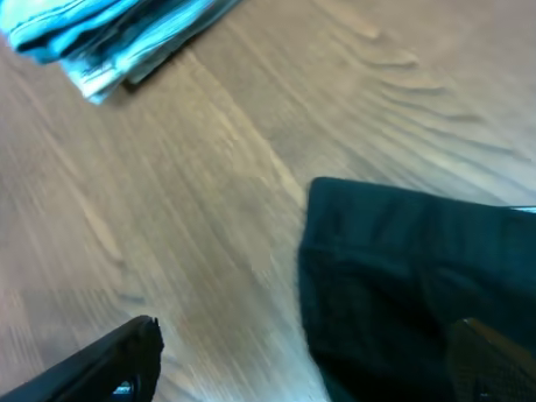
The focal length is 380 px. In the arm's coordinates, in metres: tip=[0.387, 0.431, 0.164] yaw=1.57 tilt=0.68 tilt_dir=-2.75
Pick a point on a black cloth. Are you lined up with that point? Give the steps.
Black cloth: at (420, 260)
Where the gripper would land, going straight down: (378, 298)
Gap right in the picture ~ 0.028 m
Gap up in the picture ~ 0.025 m
Picture right, in the arm's axes = (cos(yaw), sin(yaw)) = (cos(1.57), sin(1.57)) = (0.001, 1.000)
Picture up, in the arm's axes = (-sin(yaw), cos(yaw)) = (-1.000, 0.001)
Move = gap right * picture right + gap up * picture up = 0.028 * (0.001, 1.000) + 0.025 * (-1.000, 0.001) = (-0.025, 0.028) m
Target = tip + move = (0.387, 0.431) + (-0.025, 0.028) = (0.362, 0.459) m
Distance to move = sqrt((-0.025)**2 + 0.028**2) = 0.038 m
Lined up (within 0.02 m)? 0.038 >= 0.02, so no
